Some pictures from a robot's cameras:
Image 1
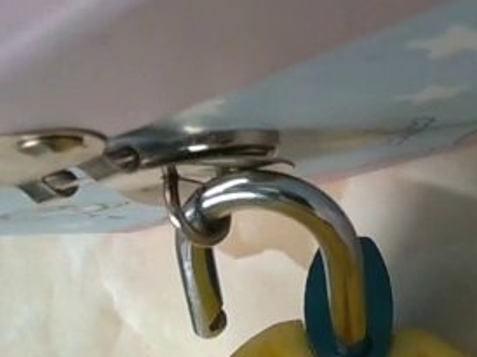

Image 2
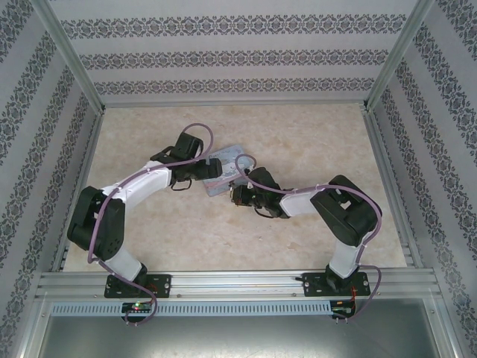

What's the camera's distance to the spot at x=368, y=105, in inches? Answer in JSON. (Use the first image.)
{"answer_in": 2.8}
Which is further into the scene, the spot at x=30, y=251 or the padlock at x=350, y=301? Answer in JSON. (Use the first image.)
{"answer": "spot at x=30, y=251"}
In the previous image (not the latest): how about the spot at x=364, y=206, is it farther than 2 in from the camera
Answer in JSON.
{"answer": true}
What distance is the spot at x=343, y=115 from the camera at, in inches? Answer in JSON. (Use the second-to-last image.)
{"answer_in": 2.9}
